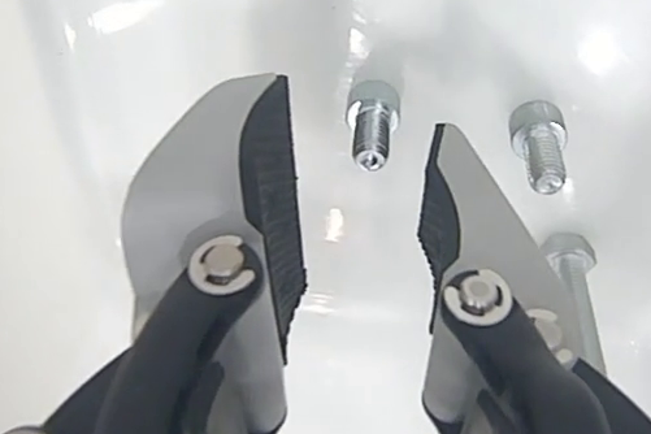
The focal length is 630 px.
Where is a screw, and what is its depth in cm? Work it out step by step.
Position in the image: (536, 121)
Edges: (537, 100), (537, 192)
Span in pixels = 192 − 100 = 92 px
True span ≈ 2.2 cm
Depth = focal length × true span ÷ span in pixels = 630 × 2.2 ÷ 92 = 15.1 cm
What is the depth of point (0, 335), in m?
0.224
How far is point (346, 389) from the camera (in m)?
0.229
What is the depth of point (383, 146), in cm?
14.1
